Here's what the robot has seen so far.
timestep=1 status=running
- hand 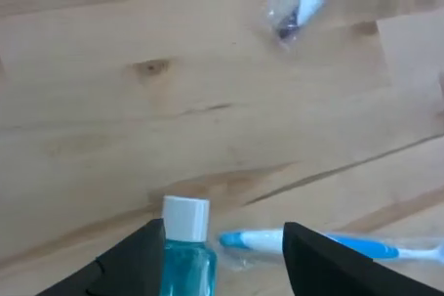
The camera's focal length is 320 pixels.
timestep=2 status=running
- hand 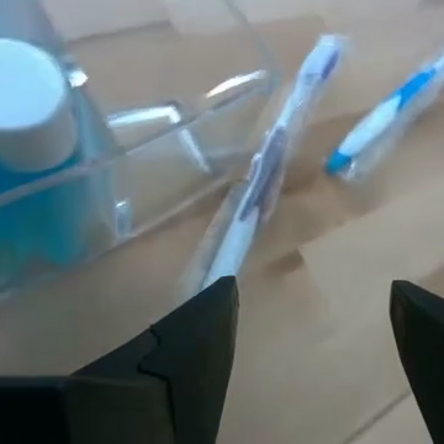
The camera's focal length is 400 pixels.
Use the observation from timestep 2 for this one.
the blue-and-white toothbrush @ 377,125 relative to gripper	right by 46 millimeters; up by 31 millimeters; forward by 141 millimeters
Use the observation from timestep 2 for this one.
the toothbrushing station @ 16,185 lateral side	left
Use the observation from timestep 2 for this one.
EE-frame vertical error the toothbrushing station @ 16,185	up by 32 millimeters
